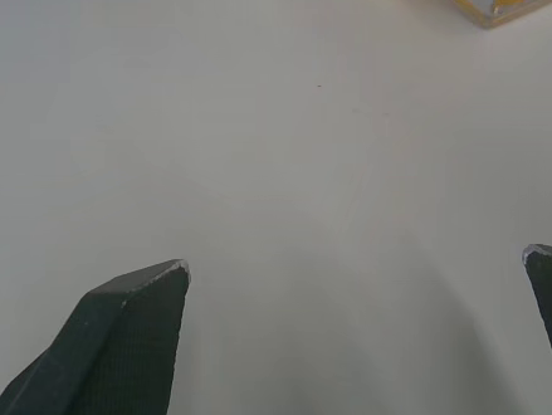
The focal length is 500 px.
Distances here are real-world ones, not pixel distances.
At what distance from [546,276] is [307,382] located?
6.0 cm

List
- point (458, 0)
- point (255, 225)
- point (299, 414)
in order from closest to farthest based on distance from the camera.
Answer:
point (299, 414) < point (255, 225) < point (458, 0)

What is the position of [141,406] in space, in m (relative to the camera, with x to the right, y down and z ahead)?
(-0.020, 0.030, 0.074)

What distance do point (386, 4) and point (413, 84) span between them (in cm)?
4.4

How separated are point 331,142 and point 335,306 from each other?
0.06 meters

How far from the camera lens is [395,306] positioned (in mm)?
127

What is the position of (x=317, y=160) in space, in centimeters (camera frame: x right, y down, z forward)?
(1.3, -1.5, 15.5)

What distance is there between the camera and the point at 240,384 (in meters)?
0.12

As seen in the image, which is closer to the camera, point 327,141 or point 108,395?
point 108,395

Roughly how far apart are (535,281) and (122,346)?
0.07 metres

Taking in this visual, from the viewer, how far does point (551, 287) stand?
0.282 feet

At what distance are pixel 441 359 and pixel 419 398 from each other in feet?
0.04

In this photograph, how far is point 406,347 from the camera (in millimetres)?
121

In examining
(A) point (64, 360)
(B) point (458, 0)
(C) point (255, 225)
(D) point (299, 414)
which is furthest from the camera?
(B) point (458, 0)

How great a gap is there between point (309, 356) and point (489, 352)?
0.145ft

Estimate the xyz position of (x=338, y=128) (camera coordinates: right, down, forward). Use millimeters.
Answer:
(20, -25, 161)

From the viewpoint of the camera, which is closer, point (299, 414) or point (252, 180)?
point (299, 414)

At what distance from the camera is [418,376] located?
0.12 m

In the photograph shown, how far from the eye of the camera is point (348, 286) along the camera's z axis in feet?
0.43

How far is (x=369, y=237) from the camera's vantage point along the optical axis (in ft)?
0.45

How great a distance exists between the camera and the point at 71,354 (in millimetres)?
64

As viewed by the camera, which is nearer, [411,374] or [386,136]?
[411,374]

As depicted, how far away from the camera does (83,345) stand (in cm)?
6.5
